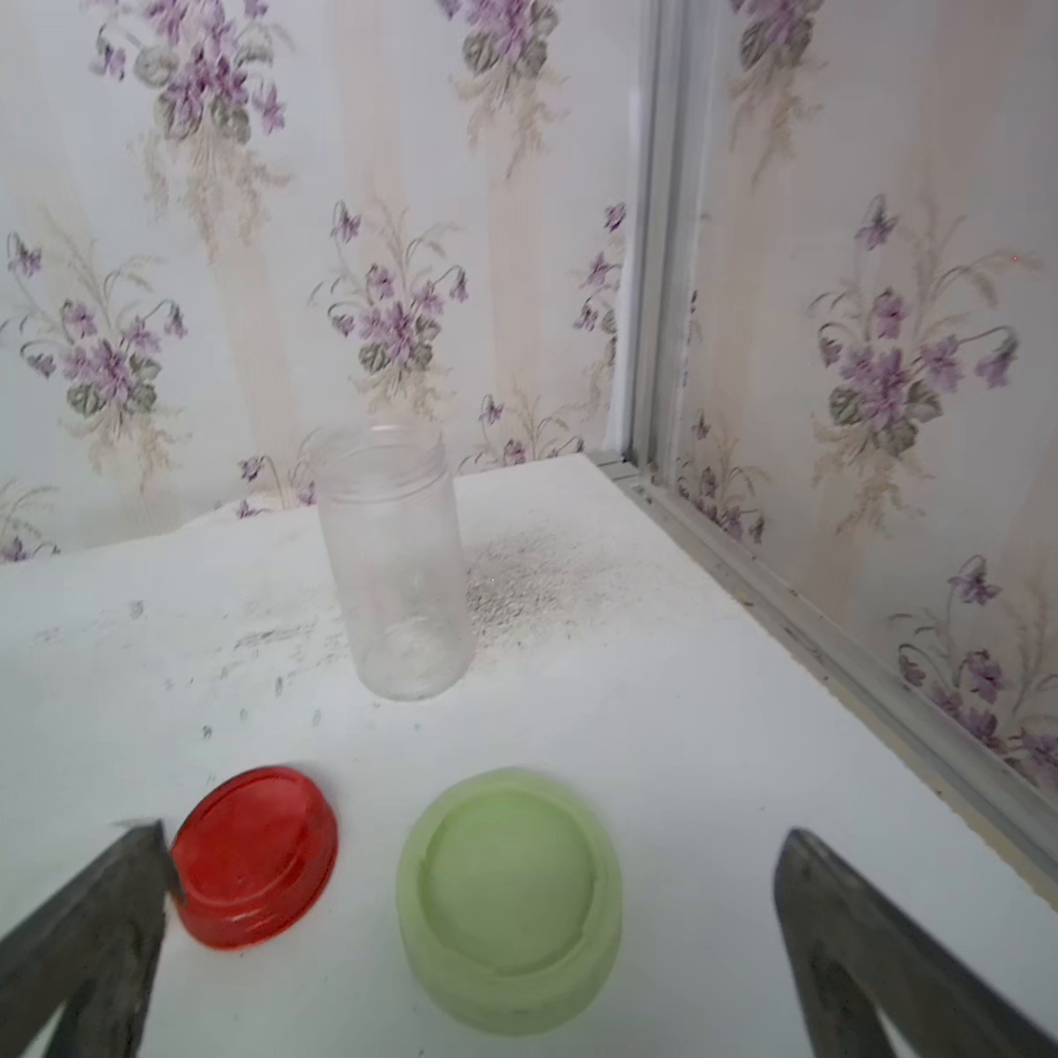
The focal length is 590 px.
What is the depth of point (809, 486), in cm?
41.0
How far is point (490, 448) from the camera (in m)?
0.564
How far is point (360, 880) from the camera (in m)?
0.229
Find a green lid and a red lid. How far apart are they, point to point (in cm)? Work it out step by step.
Green lid: at (508, 897), depth: about 21.3 cm
Red lid: at (256, 839), depth: about 23.2 cm
Difference in the image plane: about 9.8 cm
Depth difference = 23.2 - 21.3 = 1.9 cm
Straight-line distance = sqrt(difference in the image plane^2 + depth difference^2) = sqrt(9.8^2 + 1.9^2) = 10.0 cm
